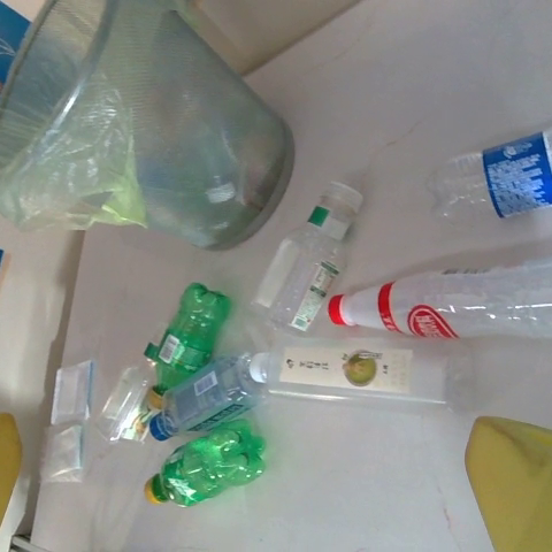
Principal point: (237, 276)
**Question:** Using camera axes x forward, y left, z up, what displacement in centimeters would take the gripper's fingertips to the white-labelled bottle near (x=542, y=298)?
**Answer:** (19.8, -19.8, 1.9)

